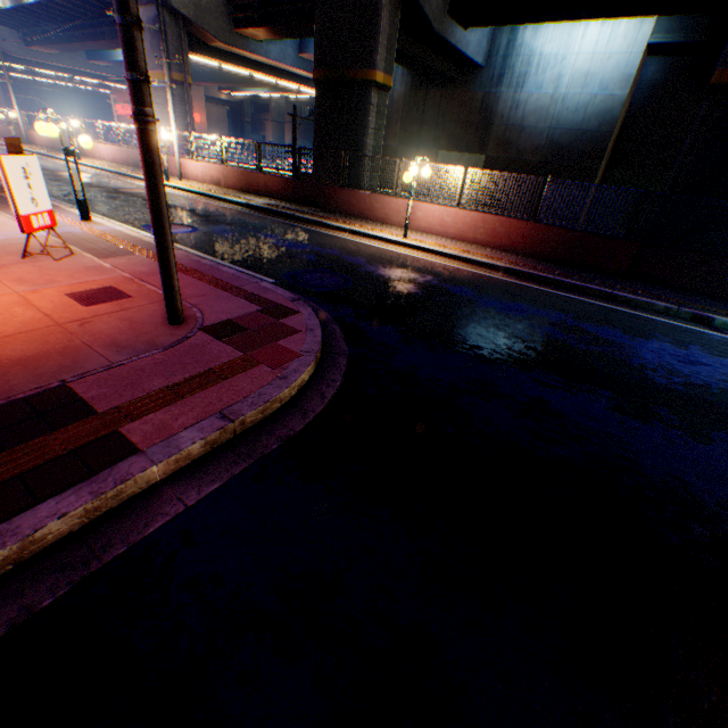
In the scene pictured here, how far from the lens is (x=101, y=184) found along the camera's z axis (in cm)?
1692

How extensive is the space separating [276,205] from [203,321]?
12.4 meters

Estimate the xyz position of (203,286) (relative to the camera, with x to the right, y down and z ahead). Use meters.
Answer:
(-2.84, -1.37, 6.42)

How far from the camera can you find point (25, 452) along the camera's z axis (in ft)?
9.35

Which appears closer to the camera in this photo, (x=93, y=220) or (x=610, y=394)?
(x=610, y=394)

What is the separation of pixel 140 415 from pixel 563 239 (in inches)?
465

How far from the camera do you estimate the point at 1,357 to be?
3.93m

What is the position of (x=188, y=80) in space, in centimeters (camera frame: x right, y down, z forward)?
(-1013, -1636, 2098)

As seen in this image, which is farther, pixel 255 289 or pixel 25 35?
pixel 25 35

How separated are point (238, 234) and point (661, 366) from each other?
427 inches

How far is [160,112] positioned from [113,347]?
24830 mm

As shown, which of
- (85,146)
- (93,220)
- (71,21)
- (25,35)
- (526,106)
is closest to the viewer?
(85,146)

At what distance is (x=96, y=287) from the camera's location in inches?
231

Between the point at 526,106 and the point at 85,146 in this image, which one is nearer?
the point at 85,146

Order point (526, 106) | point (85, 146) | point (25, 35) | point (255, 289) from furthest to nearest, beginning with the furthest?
point (25, 35) > point (526, 106) > point (85, 146) > point (255, 289)

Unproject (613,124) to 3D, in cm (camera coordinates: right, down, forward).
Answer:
(1206, -1156, 1758)

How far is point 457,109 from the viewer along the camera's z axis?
21.2 m

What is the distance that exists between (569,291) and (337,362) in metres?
7.44

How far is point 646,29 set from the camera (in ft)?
52.2

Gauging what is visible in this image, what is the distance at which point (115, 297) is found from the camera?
5.61 meters

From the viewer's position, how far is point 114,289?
587 centimetres

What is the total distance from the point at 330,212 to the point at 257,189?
454 centimetres

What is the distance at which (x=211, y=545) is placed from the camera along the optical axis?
259cm
